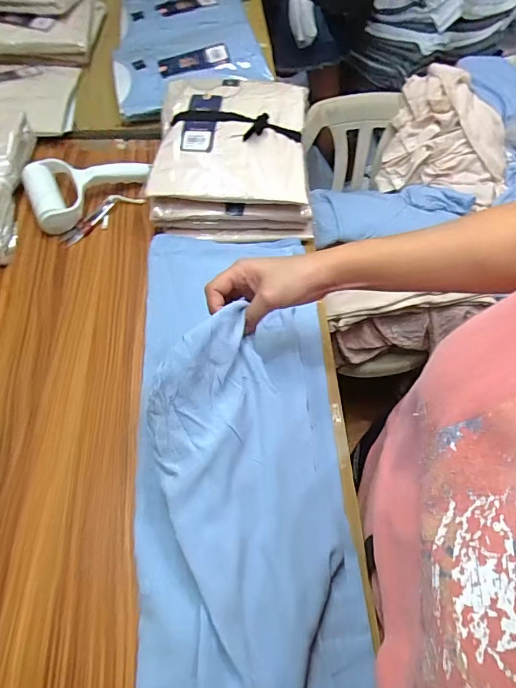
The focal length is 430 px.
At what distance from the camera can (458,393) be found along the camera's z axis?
9.20 inches

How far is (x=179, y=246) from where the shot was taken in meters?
0.584

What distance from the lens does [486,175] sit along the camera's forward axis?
38.79 inches

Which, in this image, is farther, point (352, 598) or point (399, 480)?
point (352, 598)

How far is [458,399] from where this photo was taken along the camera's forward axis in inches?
9.16

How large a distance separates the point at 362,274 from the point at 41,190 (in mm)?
487

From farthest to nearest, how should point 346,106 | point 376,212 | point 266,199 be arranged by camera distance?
point 346,106 → point 376,212 → point 266,199

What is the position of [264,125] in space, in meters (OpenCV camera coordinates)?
(0.009, -0.305, 0.600)

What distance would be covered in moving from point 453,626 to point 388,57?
171.5 centimetres

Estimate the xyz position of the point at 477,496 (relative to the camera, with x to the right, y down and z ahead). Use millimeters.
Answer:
(108, 75, 211)

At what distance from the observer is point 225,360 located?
0.403m

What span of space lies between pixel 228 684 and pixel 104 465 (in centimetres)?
23.1

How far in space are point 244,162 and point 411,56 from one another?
4.130ft

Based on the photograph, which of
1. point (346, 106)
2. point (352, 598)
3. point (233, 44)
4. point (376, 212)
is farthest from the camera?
point (346, 106)

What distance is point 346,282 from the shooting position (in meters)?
0.409

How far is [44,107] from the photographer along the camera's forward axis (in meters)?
0.746

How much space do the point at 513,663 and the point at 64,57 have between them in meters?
0.992

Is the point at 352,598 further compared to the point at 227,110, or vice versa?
the point at 227,110

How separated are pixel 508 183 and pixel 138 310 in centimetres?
91.1

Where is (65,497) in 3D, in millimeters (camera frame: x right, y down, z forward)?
(-201, 160, 449)

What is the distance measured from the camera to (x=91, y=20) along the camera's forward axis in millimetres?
840

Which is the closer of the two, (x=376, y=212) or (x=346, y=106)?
(x=376, y=212)

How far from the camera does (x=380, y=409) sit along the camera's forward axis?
55.05 inches
